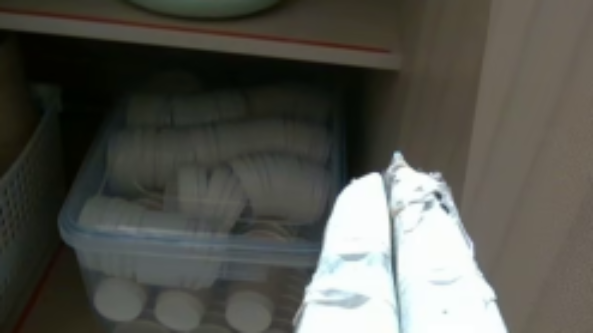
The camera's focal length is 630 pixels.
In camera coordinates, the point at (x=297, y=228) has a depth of 0.790 meters.
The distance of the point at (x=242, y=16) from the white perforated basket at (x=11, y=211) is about 0.396 meters.
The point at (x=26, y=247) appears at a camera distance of 0.844 meters.
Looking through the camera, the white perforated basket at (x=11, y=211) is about 0.788 meters away.
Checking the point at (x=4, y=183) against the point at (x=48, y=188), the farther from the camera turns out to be the point at (x=48, y=188).
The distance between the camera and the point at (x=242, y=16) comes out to 0.617 meters.
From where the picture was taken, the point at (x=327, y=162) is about 0.814 meters away.
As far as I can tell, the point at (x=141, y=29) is 0.590 meters from the camera.
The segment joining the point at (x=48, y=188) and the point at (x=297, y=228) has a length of 0.368 meters.
